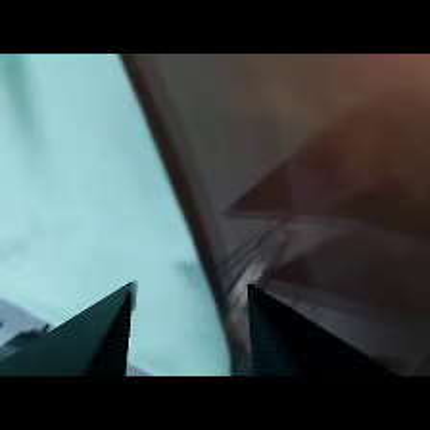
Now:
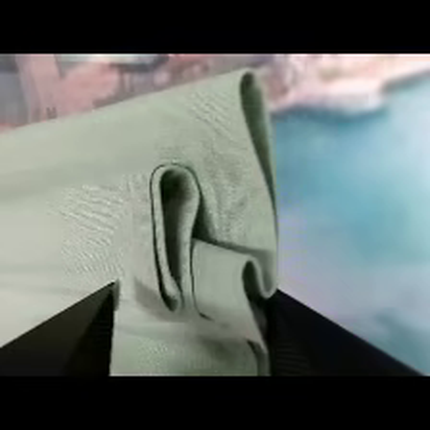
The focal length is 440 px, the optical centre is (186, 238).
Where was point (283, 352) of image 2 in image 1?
on the gripper
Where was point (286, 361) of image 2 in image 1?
on the gripper
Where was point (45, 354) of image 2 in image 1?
on the gripper
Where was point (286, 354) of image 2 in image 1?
on the gripper
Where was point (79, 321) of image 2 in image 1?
on the gripper
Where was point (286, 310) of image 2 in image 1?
on the gripper
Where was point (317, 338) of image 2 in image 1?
on the gripper
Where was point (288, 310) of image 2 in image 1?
on the gripper
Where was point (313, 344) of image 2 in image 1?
on the gripper
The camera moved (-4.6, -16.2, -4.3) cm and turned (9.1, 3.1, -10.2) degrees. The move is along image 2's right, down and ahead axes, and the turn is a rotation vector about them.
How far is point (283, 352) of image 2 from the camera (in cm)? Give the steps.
In image 1: it moves with the camera, so can't triangulate
Estimated depth ≈ 15.2 cm
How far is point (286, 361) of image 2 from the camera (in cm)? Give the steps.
In image 1: it moves with the camera, so can't triangulate
Estimated depth ≈ 14.9 cm
